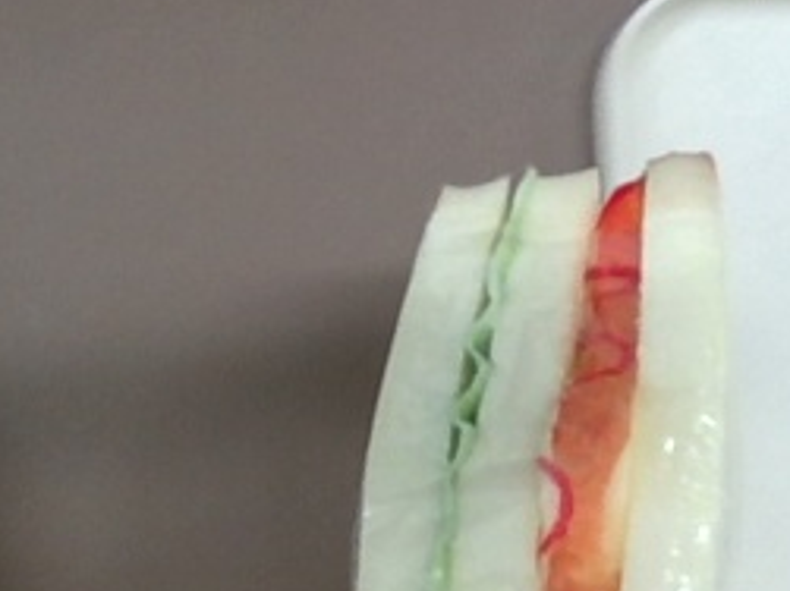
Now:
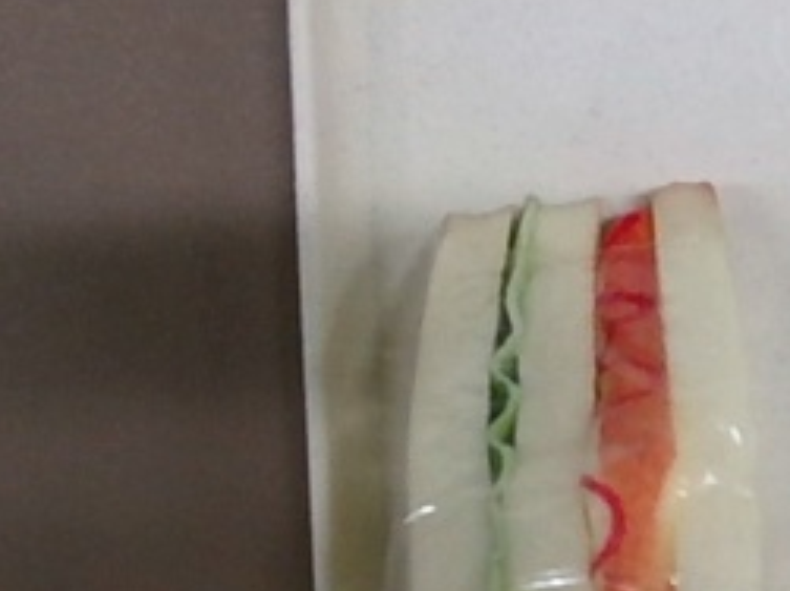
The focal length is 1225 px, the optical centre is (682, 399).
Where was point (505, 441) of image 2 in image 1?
moved
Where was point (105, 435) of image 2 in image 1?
hidden
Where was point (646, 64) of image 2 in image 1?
out of view
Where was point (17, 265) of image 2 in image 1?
hidden
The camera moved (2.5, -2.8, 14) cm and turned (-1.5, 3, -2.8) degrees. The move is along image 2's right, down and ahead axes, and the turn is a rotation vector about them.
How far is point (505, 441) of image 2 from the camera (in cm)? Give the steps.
Same point in image 1: it moved, so can't triangulate
Estimated depth ≈ 16.5 cm
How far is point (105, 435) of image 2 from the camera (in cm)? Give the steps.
Same point in image 1: hidden, so can't triangulate
Estimated depth ≈ 21.3 cm
